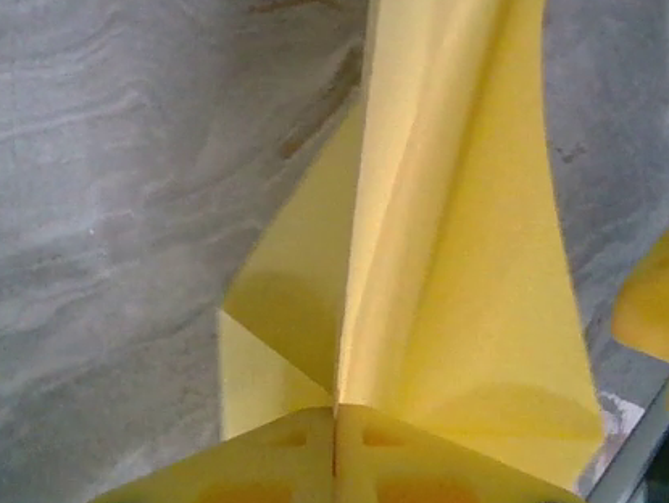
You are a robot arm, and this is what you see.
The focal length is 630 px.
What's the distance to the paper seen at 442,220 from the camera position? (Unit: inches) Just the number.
4.9
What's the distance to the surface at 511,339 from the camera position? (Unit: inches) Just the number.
4.9
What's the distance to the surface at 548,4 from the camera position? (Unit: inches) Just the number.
5.5
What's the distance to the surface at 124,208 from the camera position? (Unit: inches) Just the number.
3.3
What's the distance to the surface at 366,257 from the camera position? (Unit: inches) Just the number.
4.4
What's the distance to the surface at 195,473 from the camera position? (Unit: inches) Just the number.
2.9
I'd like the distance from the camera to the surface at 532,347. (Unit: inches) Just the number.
4.9
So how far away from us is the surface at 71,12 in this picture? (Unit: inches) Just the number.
2.8
